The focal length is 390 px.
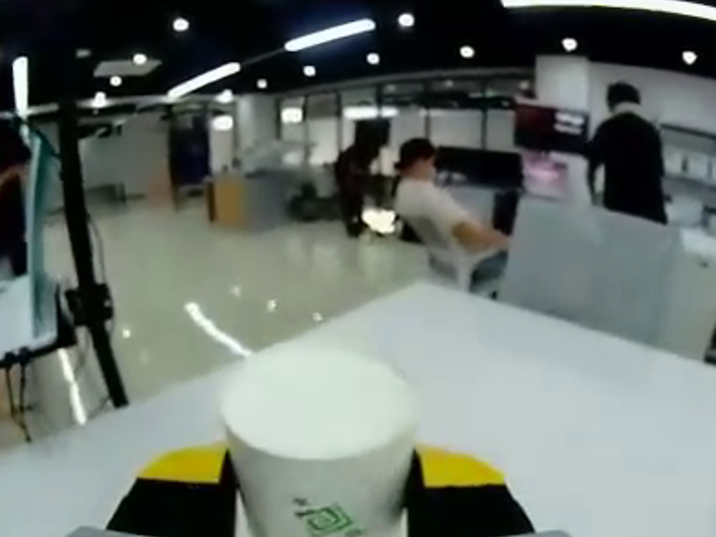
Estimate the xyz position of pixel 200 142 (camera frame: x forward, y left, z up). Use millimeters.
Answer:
(5314, 2342, 1940)

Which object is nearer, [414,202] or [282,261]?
[414,202]

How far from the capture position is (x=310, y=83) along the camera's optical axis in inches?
218.40

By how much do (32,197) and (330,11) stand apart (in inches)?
175.04

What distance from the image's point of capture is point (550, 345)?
27.76 inches

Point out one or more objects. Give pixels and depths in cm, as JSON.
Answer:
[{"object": "green logo", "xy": [326, 521], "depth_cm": 8.1}]

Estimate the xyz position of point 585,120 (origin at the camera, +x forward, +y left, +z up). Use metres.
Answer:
(2.334, -1.679, 1.071)

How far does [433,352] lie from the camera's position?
689mm

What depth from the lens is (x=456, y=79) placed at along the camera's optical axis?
5030 mm

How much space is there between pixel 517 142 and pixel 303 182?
11.119 feet

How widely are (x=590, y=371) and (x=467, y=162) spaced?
4.472 m

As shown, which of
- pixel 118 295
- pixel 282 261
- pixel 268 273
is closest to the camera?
pixel 118 295

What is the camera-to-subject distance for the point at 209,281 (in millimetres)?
3425

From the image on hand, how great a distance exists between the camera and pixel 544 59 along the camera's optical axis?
401.9cm

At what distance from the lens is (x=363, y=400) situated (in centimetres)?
9.3

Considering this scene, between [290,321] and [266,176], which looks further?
[266,176]

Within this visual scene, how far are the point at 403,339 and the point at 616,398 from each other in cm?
41.9

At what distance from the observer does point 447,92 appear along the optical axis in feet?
16.848
